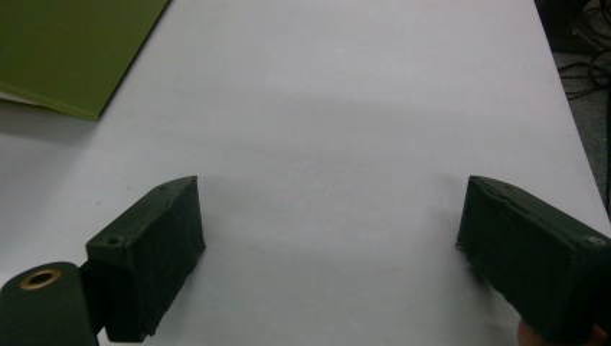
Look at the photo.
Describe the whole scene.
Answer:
Two dark gripper fingers reach in from the lower left and lower right, held apart over a plain white surface. Part of a green object with straight edges shows at the upper left. Beyond the surface's edge at the right, there are some dark cables and a grey floor.
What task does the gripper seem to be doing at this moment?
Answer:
No clear task can be made out, as the gripper is open over a bare area of the surface and holds nothing.
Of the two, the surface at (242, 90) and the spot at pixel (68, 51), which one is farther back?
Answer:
surface at (242, 90)
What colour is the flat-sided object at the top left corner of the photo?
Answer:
It is olive green.
